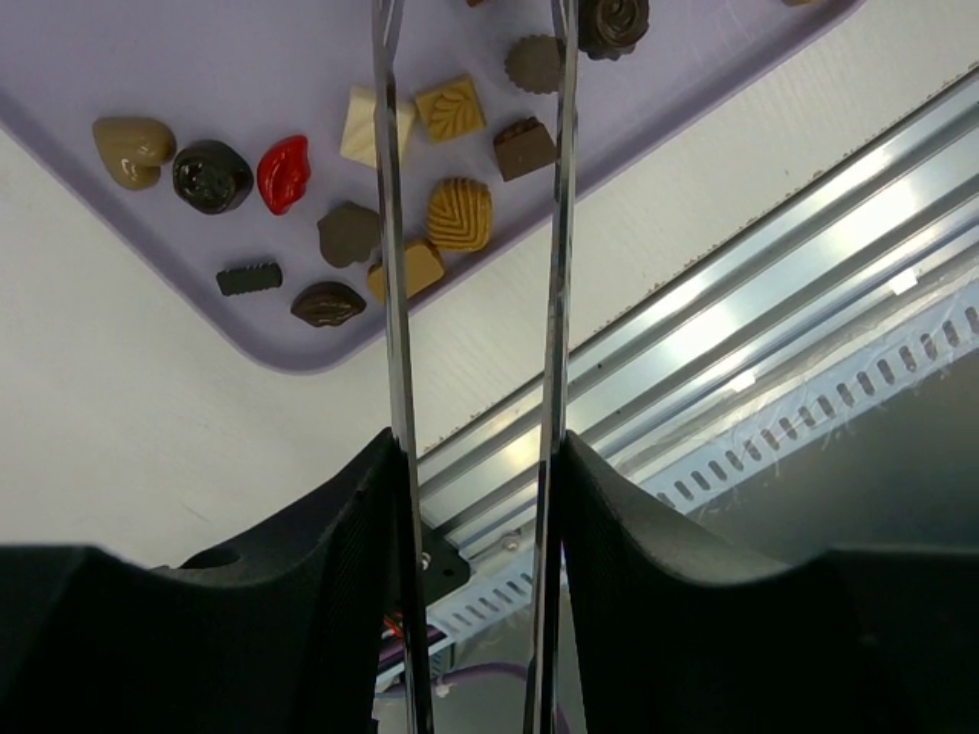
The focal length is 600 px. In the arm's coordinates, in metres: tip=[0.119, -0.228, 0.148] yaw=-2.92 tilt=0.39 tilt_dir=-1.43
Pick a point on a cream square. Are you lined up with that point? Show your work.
Cream square: at (358, 146)
Where the gripper would land: (469, 276)
Offset right in the picture: about -0.041 m
Offset up in the picture: about 0.054 m
Picture right, in the arm's axes = (cos(yaw), sin(yaw)) = (cos(-2.92), sin(-2.92)) = (-0.976, -0.220)
Picture up, in the arm's axes = (-sin(yaw), cos(yaw)) = (0.220, -0.976)
Move = offset right * picture right + offset up * picture up = -0.041 * (-0.976, -0.220) + 0.054 * (0.220, -0.976) = (0.052, -0.044) m
Goal = tip + move = (0.119, -0.228) + (0.052, -0.044) = (0.171, -0.272) m
Distance to move = sqrt(0.052^2 + (-0.044)^2) = 0.068 m
Lined up (within 0.02 m)? 0.068 >= 0.02, so no
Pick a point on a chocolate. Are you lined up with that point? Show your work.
Chocolate: at (525, 149)
Where the gripper would land: (469, 276)
Offset right in the picture: about 0.021 m
Offset up in the picture: about 0.054 m
Picture right, in the arm's axes = (cos(yaw), sin(yaw)) = (cos(-2.92), sin(-2.92)) = (-0.976, -0.220)
Picture up, in the arm's axes = (-sin(yaw), cos(yaw)) = (0.220, -0.976)
Move = offset right * picture right + offset up * picture up = 0.021 * (-0.976, -0.220) + 0.054 * (0.220, -0.976) = (-0.009, -0.057) m
Goal = tip + move = (0.119, -0.228) + (-0.009, -0.057) = (0.110, -0.285) m
Distance to move = sqrt((-0.009)^2 + (-0.057)^2) = 0.058 m
Lined up (within 0.02 m)? 0.058 >= 0.02, so no
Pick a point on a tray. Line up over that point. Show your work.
Tray: at (239, 72)
Where the gripper would land: (469, 276)
Offset right in the picture: about -0.086 m
Offset up in the picture: about 0.079 m
Picture right, in the arm's axes = (cos(yaw), sin(yaw)) = (cos(-2.92), sin(-2.92)) = (-0.976, -0.220)
Picture up, in the arm's axes = (-sin(yaw), cos(yaw)) = (0.220, -0.976)
Move = offset right * picture right + offset up * picture up = -0.086 * (-0.976, -0.220) + 0.079 * (0.220, -0.976) = (0.101, -0.058) m
Goal = tip + move = (0.119, -0.228) + (0.101, -0.058) = (0.220, -0.286) m
Distance to move = sqrt(0.101^2 + (-0.058)^2) = 0.116 m
Lined up to begin with (within 0.02 m)? 0.116 >= 0.02, so no
